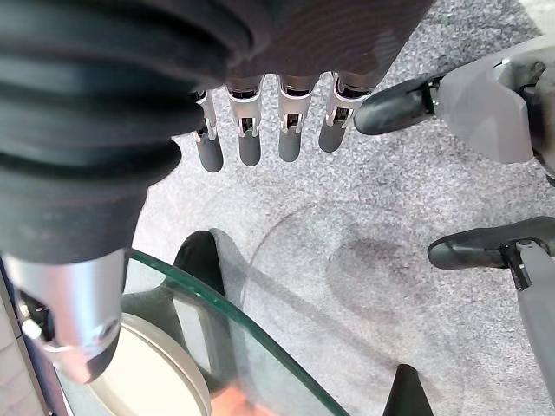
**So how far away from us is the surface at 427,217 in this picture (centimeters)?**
52.5 cm

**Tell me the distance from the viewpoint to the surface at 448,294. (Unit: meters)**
0.570 m

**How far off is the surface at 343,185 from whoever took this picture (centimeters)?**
55.7 cm

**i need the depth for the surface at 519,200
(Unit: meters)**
0.465 m

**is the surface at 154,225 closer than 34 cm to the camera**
no

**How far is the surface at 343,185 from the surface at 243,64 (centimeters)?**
51.6 cm

